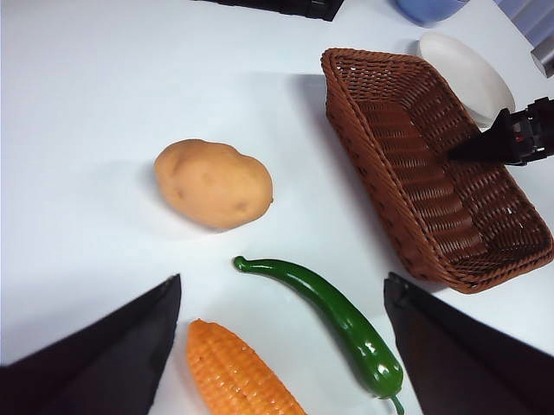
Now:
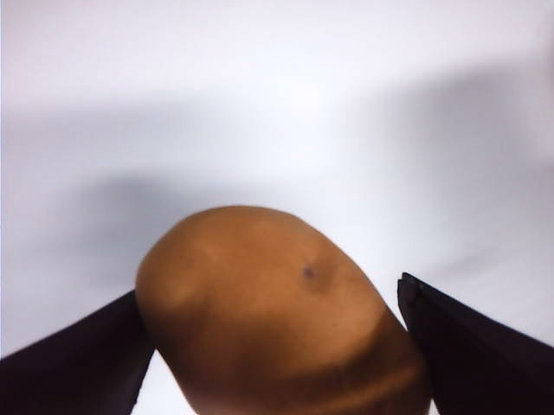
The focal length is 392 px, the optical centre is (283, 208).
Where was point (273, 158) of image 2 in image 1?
[221, 111]
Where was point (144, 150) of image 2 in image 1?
[129, 97]
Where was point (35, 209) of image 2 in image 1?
[52, 122]
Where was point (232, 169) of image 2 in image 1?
[193, 115]
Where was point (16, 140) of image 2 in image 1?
[37, 82]
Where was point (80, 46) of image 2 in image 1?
[82, 36]
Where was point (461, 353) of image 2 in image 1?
on the gripper
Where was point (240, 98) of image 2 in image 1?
[194, 75]
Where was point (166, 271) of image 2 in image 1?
moved
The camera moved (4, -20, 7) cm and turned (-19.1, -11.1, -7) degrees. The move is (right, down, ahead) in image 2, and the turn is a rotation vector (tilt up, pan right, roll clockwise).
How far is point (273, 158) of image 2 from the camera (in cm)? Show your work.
Same point in image 1: (221, 111)
Lens distortion: small
With the camera's turn undone = (221, 111) rotated by (19.1, 11.1, 7) degrees = (317, -48)
Parallax in y = -48 − 158 = -206 px
Pixels from centre = -48 − 208 = -256 px
Depth = (focal length × move down − pixels from centre × move ahead) ÷ parallax = (392 × (-20) − (-256) × 7) ÷ (-206) = (-7840 − (-1792)) ÷ (-206) = -6048 ÷ (-206) = 29.4 cm
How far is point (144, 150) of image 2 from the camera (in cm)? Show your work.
Same point in image 1: (129, 97)
Lens distortion: small
With the camera's turn undone = (129, 97) rotated by (19.1, 11.1, 7) degrees = (218, -70)
Parallax in y = -70 − 150 = -220 px
Pixels from centre = -70 − 208 = -278 px
Depth = (focal length × move down − pixels from centre × move ahead) ÷ parallax = (392 × (-20) − (-278) × 7) ÷ (-220) = (-7840 − (-1946)) ÷ (-220) = -5894 ÷ (-220) = 26.8 cm
